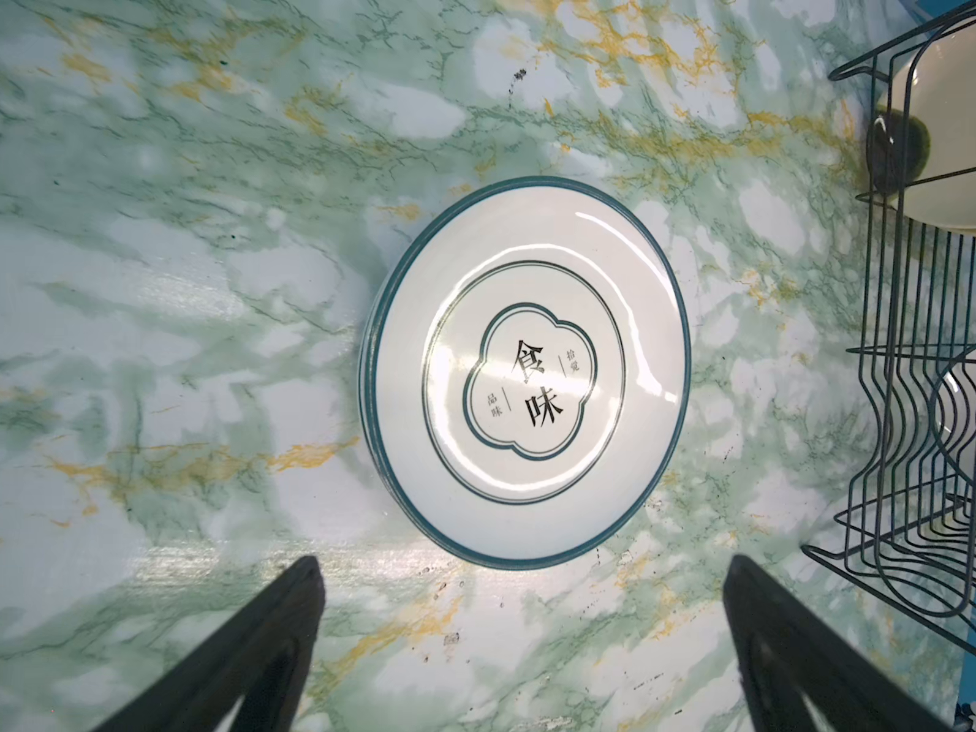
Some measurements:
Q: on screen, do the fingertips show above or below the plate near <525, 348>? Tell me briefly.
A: In the picture, the fingertips are below the plate near <525, 348>.
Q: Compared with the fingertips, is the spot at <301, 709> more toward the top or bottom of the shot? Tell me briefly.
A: The spot at <301, 709> is nearer the bottom of the shot than the fingertips.
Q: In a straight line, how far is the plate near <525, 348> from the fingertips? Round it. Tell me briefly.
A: The Euclidean distance from the gripper fingertips to the plate near <525, 348> is 12 cm.
